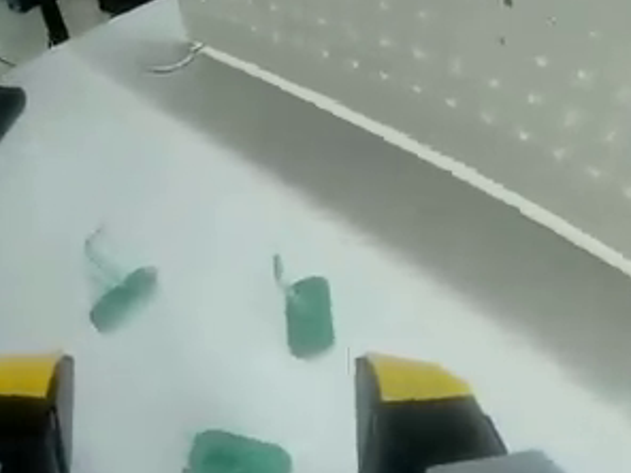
What's the distance to the surface at (489, 192) from the camera position?

I'd estimate 287mm.

Could you estimate how far the surface at (384, 145) is from the camera?

Looks like 320mm.

Along the viewing direction, how far away is the surface at (457, 5)?

It's 218mm away.

From where the camera stands, is the surface at (565, 261) or the surface at (259, 107) closer?

the surface at (565, 261)

I need to know: is the surface at (180, 273) nearer the camera than the surface at (195, 363) is?

no

What's the distance between the surface at (489, 192) and the surface at (384, 145)?

About 84mm apart.

